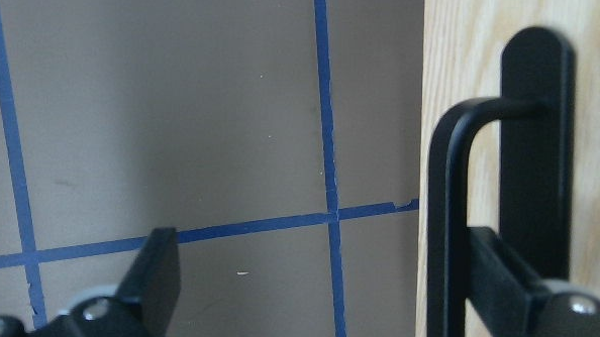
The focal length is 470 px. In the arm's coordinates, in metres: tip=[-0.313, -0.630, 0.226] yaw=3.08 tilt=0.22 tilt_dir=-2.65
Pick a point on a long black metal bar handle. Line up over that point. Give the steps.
Long black metal bar handle: pixel (448, 246)
Where the gripper would land: (253, 151)
Offset right in the picture ≈ 0.031 m
Offset up in the picture ≈ 0.005 m, after correcting for the viewing angle (in raw pixels, the point is below the landing spot)
Picture right, in the arm's axes = (cos(yaw), sin(yaw)) = (cos(3.08), sin(3.08)) = (-0.998, 0.062)
Picture up, in the arm's axes = (-sin(yaw), cos(yaw)) = (-0.062, -0.998)
Move = offset right · picture right + offset up · picture up = 0.031 · (-0.998, 0.062) + 0.005 · (-0.062, -0.998) = (-0.031, -0.003) m
Goal = tip + move = (-0.313, -0.630) + (-0.031, -0.003) = (-0.344, -0.633) m
Length of the move = √((-0.031)² + (-0.003)²) = 0.031 m
Lined up to begin with (within 0.02 m)? 0.031 ≥ 0.02, so no
